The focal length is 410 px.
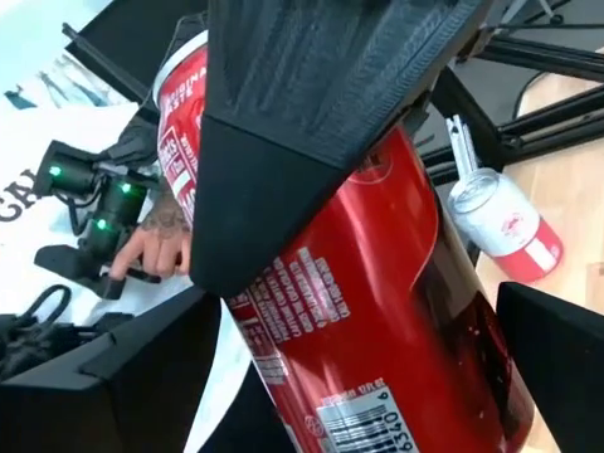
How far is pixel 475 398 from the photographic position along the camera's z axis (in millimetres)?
84

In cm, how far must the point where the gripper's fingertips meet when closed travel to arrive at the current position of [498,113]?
63.3

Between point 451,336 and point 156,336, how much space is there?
58 mm

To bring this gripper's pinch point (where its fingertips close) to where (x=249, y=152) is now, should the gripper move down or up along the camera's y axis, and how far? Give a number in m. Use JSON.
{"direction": "up", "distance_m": 0.031}

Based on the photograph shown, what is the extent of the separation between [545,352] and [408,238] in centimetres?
3.9

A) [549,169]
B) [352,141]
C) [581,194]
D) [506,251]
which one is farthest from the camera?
[549,169]

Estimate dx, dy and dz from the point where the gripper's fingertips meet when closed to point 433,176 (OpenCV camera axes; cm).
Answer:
(19.7, -10.0, 54.3)

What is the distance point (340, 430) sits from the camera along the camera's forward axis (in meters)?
0.09

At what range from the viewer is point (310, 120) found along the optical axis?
6.4 centimetres

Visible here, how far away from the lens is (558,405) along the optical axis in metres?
0.08

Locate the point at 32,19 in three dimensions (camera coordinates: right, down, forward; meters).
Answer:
(-1.054, -0.812, 1.658)

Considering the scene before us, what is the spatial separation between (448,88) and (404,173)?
1.529 ft

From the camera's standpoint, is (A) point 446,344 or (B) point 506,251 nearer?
(A) point 446,344

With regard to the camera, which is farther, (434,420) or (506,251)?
(506,251)

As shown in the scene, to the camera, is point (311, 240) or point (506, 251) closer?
point (311, 240)

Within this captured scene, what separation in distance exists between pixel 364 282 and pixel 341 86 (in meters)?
0.04

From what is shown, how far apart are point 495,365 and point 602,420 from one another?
24mm

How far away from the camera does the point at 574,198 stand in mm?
428

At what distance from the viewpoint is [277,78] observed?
0.06 metres

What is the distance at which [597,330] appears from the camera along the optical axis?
72mm

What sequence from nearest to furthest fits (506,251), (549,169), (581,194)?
(506,251) < (581,194) < (549,169)

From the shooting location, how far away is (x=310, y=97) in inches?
2.47

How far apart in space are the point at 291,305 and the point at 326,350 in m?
0.01

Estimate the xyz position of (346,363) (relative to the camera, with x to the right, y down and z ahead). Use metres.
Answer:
(0.009, 0.028, 0.082)

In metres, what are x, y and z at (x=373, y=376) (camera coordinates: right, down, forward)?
(0.015, 0.031, 0.082)

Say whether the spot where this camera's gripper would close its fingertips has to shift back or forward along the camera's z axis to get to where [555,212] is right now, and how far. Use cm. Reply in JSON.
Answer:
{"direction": "forward", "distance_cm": 33.0}

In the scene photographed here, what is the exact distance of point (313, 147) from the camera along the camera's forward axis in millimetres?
64
